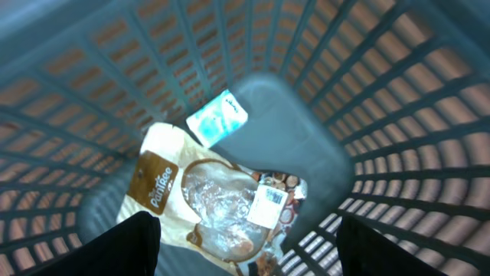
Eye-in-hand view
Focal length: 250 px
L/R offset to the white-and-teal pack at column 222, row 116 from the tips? 3.3 centimetres left.
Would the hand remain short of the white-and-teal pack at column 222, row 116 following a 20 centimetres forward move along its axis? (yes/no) Yes.
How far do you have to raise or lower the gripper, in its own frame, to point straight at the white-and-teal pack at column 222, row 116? 5.2 centimetres down.
